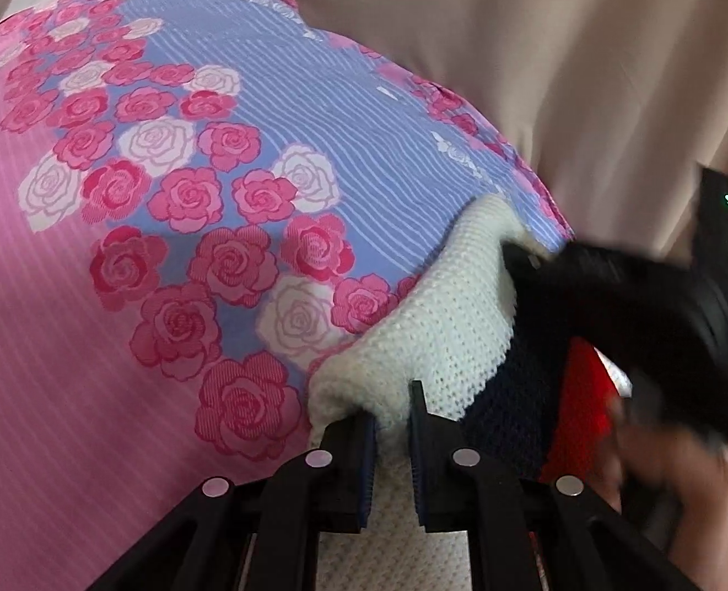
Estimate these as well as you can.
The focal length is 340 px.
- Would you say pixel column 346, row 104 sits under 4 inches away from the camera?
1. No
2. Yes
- 1.
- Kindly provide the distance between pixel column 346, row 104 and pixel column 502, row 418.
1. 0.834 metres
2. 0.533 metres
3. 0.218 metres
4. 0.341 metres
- 3.
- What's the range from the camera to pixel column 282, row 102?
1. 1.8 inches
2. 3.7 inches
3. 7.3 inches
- 3.
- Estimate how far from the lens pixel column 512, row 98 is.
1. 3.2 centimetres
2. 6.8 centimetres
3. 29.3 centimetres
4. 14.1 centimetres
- 3.
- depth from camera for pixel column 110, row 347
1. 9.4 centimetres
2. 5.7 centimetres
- 1.
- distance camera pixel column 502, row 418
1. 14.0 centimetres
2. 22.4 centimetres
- 1.
